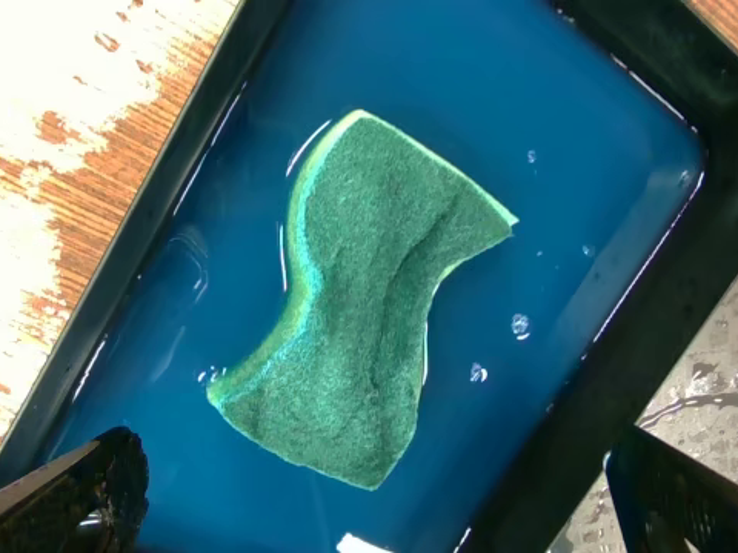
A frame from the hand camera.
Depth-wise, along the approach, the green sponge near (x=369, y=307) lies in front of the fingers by 0.07 meters.
